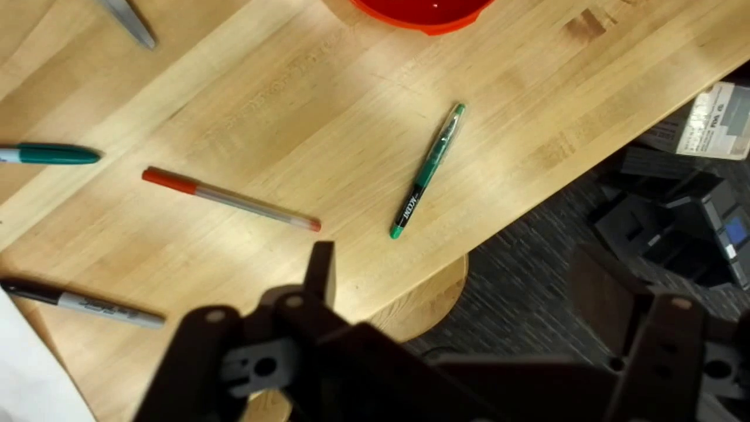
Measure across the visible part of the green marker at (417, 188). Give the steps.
True span: about 13.3 cm
Opposite edges: (391, 236), (463, 105)
Apparent span = sqrt((463 - 391)^2 + (236 - 105)^2) = 149 px
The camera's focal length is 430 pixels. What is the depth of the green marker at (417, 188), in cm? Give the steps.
Depth = focal length * true span / apparent span = 430 * 13.3 / 149 = 38.4 cm
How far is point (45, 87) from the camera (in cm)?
31.7
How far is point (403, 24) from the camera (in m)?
0.262
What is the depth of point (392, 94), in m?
0.358
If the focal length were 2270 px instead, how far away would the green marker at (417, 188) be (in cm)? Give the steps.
Depth = focal length * true span / apparent span = 2270 * 13.3 / 149 = 202.6 cm
